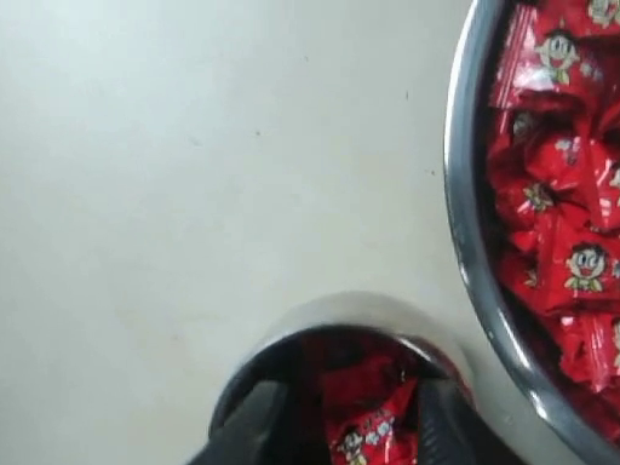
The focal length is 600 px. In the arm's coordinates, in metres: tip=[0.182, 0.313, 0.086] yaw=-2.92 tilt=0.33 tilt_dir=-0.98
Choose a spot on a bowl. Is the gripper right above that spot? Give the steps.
Bowl: at (463, 182)
Going straight down, the gripper lands at: (378, 356)
Gap right in the image ≈ 0.024 m
Gap up in the image ≈ 0.054 m
Image right, in the arm's axes = (cos(yaw), sin(yaw)) = (cos(-2.92), sin(-2.92)) = (-0.976, -0.220)
Image up, in the arm's axes = (-sin(yaw), cos(yaw)) = (0.220, -0.976)
Move = gap right × image right + gap up × image up = 0.024 × (-0.976, -0.220) + 0.054 × (0.220, -0.976) = (-0.012, -0.058) m
Goal = tip + move = (0.182, 0.313) + (-0.012, -0.058) = (0.170, 0.255) m
Distance to move = √((-0.012)² + (-0.058)²) = 0.059 m
Lined up (within 0.02 m)? 0.059 ≥ 0.02, so no
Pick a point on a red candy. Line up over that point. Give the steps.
Red candy: at (366, 442)
Going straight down, the gripper lands at: (378, 356)
Gap right in the image ≈ -0.003 m
Gap up in the image ≈ -0.025 m
Image right, in the arm's axes = (cos(yaw), sin(yaw)) = (cos(-2.92), sin(-2.92)) = (-0.976, -0.220)
Image up, in the arm's axes = (-sin(yaw), cos(yaw)) = (0.220, -0.976)
Move = gap right × image right + gap up × image up = -0.003 × (-0.976, -0.220) + (-0.025) × (0.220, -0.976) = (-0.003, 0.025) m
Goal = tip + move = (0.182, 0.313) + (-0.003, 0.025) = (0.179, 0.338) m
Distance to move = √((-0.003)² + 0.025²) = 0.025 m
Already lined up (within 0.02 m)? 0.025 ≥ 0.02, so no
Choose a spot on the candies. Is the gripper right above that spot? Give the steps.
Candies: at (614, 242)
Going straight down, the gripper lands at: (378, 356)
Gap right in the image ≈ 0.070 m
Gap up in the image ≈ 0.038 m
Image right, in the arm's axes = (cos(yaw), sin(yaw)) = (cos(-2.92), sin(-2.92)) = (-0.976, -0.220)
Image up, in the arm's axes = (-sin(yaw), cos(yaw)) = (0.220, -0.976)
Move = gap right × image right + gap up × image up = 0.070 × (-0.976, -0.220) + 0.038 × (0.220, -0.976) = (-0.060, -0.052) m
Goal = tip + move = (0.182, 0.313) + (-0.060, -0.052) = (0.122, 0.261) m
Distance to move = √((-0.060)² + (-0.052)²) = 0.079 m
Lined up (within 0.02 m)? 0.079 ≥ 0.02, so no
